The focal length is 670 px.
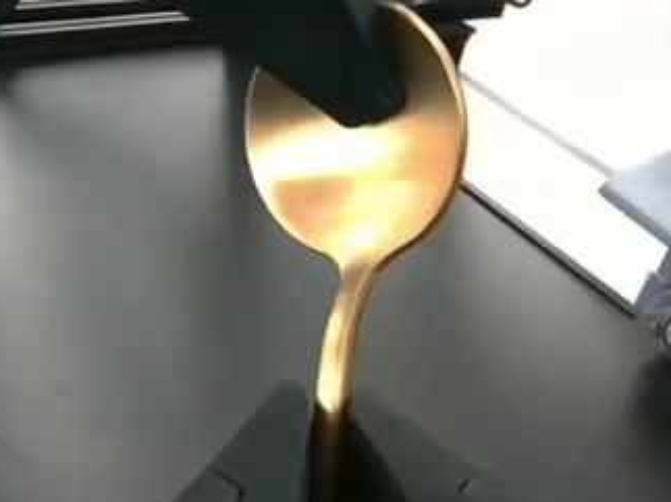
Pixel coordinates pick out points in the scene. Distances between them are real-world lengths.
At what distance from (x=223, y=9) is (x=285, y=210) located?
0.033 meters

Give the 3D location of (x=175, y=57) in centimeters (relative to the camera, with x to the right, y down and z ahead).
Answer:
(-12.2, -14.7, 50.9)

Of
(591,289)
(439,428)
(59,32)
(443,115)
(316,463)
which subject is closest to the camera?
(316,463)

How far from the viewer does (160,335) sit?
0.275 meters

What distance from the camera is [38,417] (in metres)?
0.230

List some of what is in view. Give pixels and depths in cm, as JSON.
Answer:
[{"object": "gold spoon", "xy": [354, 133], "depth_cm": 11.2}]

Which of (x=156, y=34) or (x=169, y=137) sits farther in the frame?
(x=156, y=34)

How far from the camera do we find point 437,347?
30.2 centimetres

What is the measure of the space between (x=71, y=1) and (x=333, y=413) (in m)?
0.519

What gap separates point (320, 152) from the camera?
0.114m

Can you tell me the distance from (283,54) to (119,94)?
0.377 meters

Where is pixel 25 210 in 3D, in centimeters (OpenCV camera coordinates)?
(-15.7, -2.1, 32.6)

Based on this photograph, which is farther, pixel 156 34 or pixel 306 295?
pixel 156 34

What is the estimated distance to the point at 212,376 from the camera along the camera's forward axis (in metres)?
0.262

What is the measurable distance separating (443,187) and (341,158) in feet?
0.059

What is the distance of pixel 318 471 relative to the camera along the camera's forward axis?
0.283ft

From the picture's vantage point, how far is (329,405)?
0.307 feet

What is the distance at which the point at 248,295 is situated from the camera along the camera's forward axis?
0.305 m
